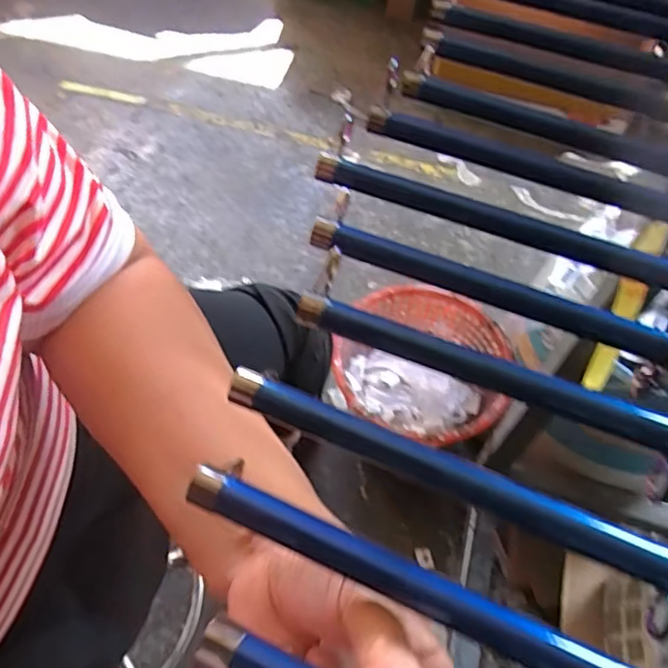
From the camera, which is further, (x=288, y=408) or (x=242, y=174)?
(x=242, y=174)

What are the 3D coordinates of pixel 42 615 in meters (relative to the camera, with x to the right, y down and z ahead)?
(-0.203, 0.196, 0.394)

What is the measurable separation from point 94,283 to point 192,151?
4.497ft

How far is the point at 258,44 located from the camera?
6.062 ft

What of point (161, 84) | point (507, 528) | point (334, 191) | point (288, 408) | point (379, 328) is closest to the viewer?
point (288, 408)

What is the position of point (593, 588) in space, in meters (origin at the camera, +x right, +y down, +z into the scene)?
(0.375, 0.368, 0.816)

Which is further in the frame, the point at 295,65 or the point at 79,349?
the point at 295,65

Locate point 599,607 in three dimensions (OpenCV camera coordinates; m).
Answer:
(0.379, 0.390, 0.807)

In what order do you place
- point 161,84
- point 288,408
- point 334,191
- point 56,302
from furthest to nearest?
point 161,84
point 334,191
point 56,302
point 288,408

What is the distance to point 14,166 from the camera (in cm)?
25.0

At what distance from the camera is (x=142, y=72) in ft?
5.893

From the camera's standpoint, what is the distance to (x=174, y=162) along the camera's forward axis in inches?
60.31

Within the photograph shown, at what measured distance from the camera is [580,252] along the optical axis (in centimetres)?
28.1

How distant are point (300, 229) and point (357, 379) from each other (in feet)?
1.807

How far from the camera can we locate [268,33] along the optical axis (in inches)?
72.76

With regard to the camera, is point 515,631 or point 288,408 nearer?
point 515,631

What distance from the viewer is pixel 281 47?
1.827m

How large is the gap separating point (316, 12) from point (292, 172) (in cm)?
75.9

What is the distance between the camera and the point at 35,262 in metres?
0.269

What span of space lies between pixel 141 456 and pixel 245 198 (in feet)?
4.194

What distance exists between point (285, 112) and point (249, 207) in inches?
15.83

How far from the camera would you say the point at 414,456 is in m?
0.208

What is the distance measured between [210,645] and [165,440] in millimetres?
118
